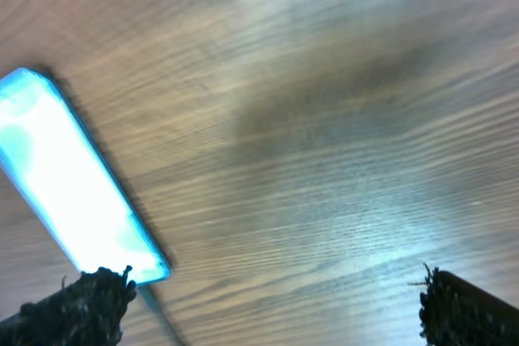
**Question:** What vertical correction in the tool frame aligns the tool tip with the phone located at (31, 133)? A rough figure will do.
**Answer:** Up: 11 millimetres.

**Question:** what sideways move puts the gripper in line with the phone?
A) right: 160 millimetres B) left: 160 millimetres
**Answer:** B)

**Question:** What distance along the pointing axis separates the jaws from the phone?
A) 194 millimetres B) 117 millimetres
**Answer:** B)

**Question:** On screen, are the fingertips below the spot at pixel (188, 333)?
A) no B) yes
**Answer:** A)

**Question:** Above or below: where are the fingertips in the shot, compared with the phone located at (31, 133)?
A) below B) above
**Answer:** A)

